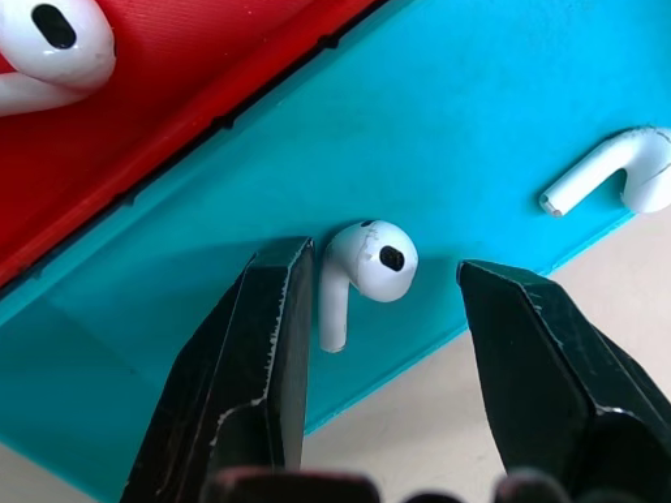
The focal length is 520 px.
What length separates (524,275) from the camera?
0.10 meters

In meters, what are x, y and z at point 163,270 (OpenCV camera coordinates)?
(-0.031, 0.003, 0.095)

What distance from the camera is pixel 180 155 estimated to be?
0.268 ft

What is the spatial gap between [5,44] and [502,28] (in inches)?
2.98

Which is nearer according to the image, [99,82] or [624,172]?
[99,82]

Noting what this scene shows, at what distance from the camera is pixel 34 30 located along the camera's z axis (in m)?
0.07

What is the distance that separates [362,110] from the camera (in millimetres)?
88

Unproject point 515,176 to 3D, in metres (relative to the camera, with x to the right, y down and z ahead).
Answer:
(0.035, -0.015, 0.098)

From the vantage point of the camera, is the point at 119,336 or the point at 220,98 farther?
the point at 119,336

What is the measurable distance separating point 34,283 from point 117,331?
0.02 m

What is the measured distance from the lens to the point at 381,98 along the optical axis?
0.09 metres

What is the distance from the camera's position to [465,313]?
4.28 inches

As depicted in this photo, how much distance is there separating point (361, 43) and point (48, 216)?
57 mm

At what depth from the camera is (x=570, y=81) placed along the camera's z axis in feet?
0.30

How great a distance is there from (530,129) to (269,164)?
49 mm

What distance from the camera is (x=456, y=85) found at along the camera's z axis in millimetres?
89
